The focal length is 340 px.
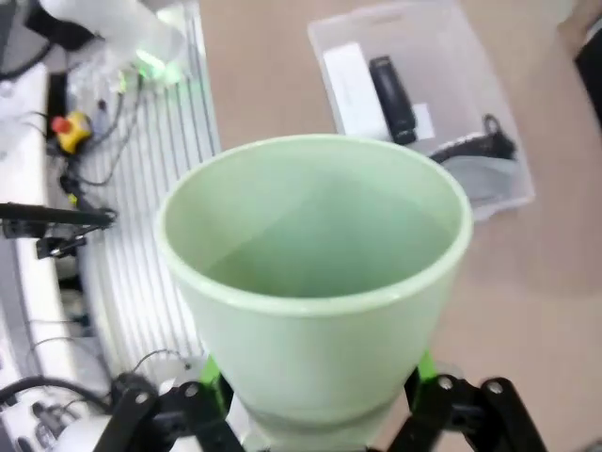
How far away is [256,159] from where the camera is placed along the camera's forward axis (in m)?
0.12

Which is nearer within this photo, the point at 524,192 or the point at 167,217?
the point at 167,217

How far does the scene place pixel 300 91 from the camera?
470 mm

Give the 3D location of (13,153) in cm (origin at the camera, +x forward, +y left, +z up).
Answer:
(68.1, 79.5, 22.7)

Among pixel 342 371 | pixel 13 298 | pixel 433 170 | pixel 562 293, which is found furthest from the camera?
pixel 13 298

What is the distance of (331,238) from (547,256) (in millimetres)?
408

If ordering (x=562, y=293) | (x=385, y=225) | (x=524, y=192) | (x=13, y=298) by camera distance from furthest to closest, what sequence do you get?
(x=13, y=298), (x=562, y=293), (x=524, y=192), (x=385, y=225)

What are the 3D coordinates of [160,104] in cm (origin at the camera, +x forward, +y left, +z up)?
(68.2, 31.6, 29.1)

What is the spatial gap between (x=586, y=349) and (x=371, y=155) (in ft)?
1.68

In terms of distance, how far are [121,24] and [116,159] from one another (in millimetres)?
320

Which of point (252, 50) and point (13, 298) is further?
point (13, 298)

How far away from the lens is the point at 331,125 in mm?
457

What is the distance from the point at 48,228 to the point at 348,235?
776mm

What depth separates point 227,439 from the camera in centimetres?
8.8

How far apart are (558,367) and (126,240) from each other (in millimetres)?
852

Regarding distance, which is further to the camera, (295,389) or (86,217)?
(86,217)

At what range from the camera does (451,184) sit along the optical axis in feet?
0.31

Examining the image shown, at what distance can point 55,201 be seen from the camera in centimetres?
68.7

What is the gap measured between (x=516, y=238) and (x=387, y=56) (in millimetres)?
316

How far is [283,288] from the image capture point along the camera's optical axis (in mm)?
154

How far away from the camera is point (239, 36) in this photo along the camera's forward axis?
1.628ft

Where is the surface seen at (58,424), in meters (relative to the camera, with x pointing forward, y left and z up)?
(0.609, 0.615, -0.479)

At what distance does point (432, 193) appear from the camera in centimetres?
10.4
